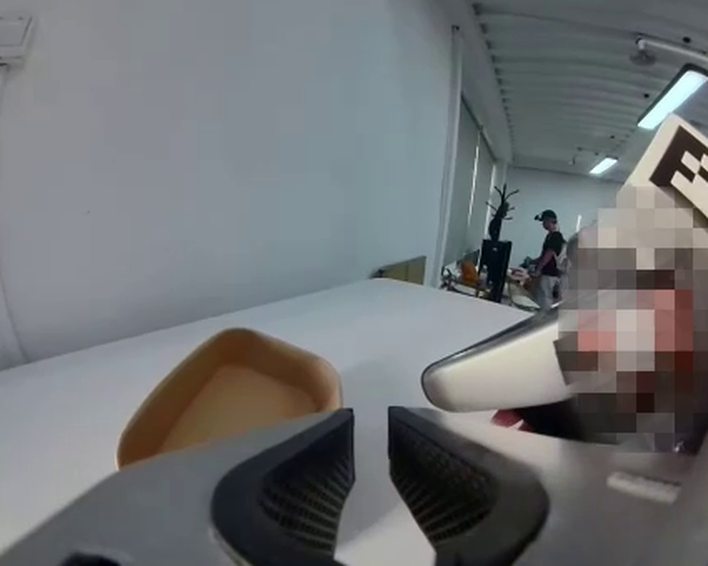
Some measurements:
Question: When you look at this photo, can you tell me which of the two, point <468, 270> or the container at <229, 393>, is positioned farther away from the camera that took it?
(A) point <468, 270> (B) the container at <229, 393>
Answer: (A)

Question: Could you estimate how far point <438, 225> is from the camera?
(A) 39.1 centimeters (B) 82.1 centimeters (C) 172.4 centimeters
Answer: (C)

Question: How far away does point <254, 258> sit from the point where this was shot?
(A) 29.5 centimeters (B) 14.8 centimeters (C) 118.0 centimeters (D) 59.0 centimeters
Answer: (D)

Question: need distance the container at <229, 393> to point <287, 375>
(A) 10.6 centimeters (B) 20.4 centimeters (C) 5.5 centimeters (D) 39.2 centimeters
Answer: (C)

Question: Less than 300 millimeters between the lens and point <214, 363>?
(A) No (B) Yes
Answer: (B)

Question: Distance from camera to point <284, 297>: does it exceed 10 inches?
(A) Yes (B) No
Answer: (A)

